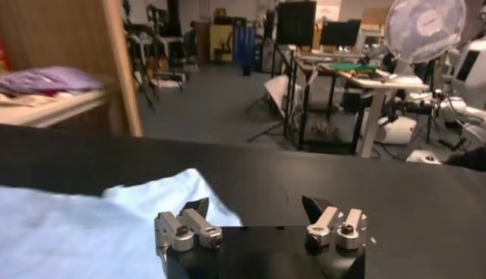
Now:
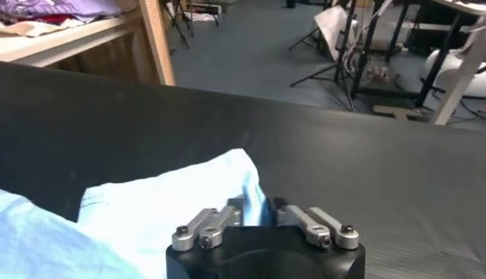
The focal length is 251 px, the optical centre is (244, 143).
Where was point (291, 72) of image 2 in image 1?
[248, 129]
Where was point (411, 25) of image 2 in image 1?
[343, 90]
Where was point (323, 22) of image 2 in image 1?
[272, 87]
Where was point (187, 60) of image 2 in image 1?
[153, 121]
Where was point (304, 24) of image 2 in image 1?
[258, 89]
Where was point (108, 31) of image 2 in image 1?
[93, 101]
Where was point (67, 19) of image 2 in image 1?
[60, 92]
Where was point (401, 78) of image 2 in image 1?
[339, 131]
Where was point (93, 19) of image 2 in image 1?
[82, 92]
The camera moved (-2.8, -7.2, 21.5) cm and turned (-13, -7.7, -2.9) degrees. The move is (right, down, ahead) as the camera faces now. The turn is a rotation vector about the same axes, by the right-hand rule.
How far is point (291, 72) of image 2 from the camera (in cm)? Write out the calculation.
Same point in image 1: (248, 129)
Lens distortion: small
Without the rotation = (248, 129) rotated by (13, 7.7, 2.9) degrees = (285, 71)
Shift in x = 285 − 291 = -6 px, too small to triangulate
Depth by eye ≈ 242.4 cm
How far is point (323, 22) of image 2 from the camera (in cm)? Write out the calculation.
Same point in image 1: (272, 87)
Lens distortion: small
Without the rotation = (272, 87) rotated by (13, 7.7, 2.9) degrees = (316, 23)
Shift in x = 316 − 323 = -7 px, too small to triangulate
Depth by eye ≈ 260.8 cm
